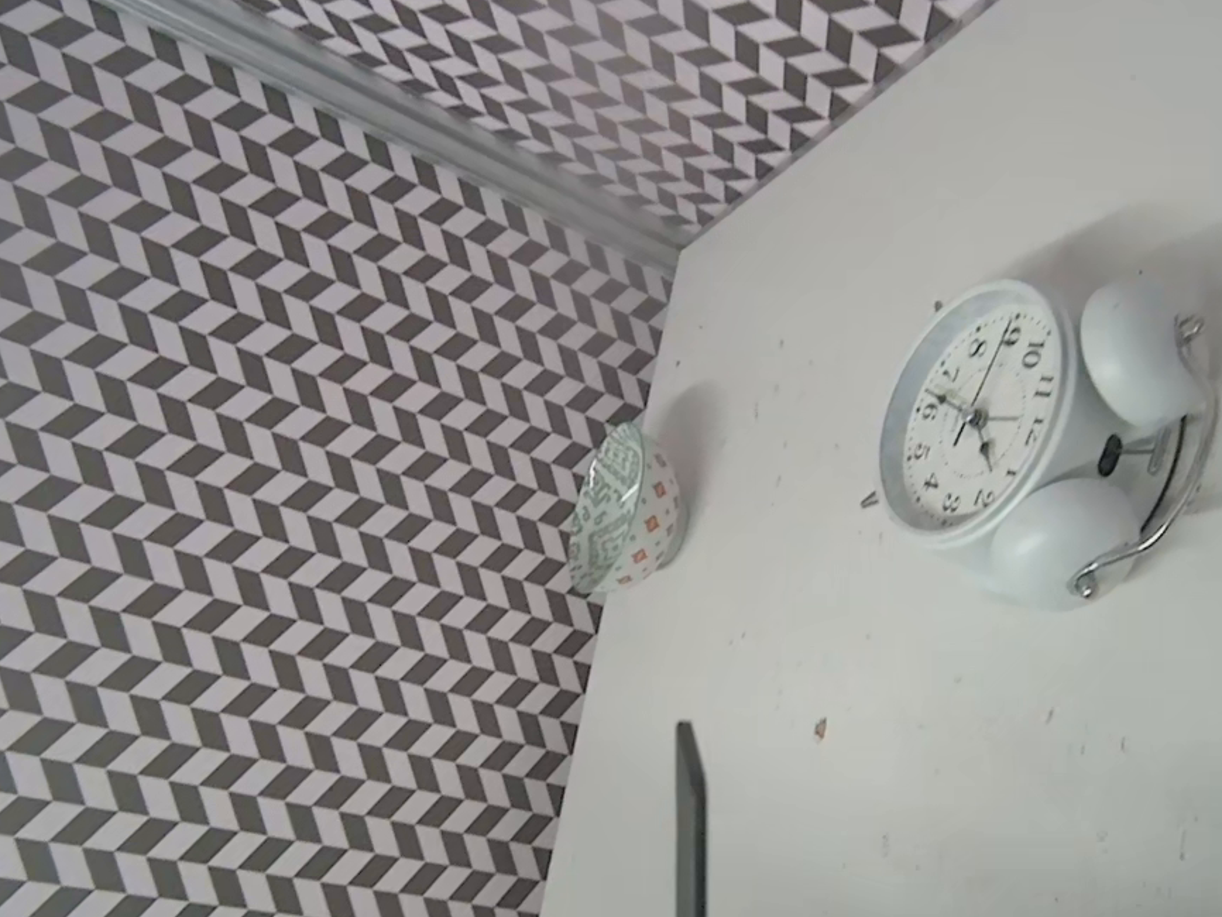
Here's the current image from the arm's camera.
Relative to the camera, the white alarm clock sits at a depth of 31.6 cm.
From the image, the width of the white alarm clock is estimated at 11.4 cm.
